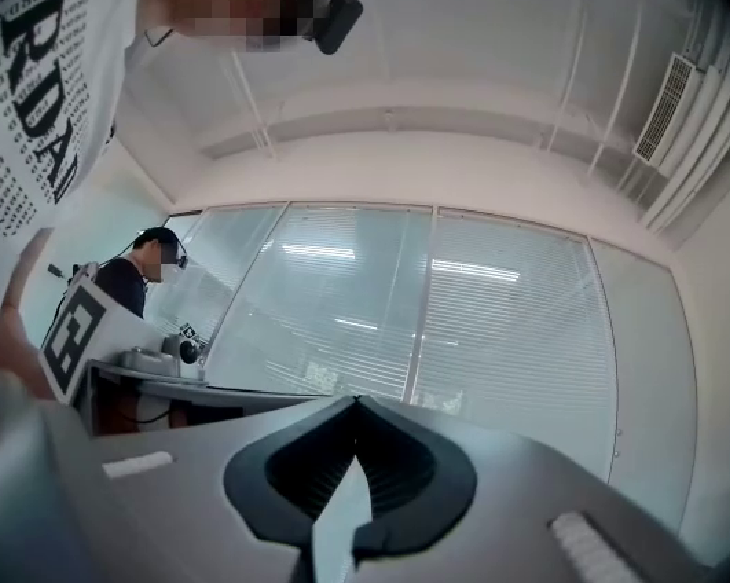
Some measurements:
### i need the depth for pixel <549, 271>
100.3 cm.

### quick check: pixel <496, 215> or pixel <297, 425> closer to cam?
Pixel <297, 425>.

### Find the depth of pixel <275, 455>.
6.4 cm.

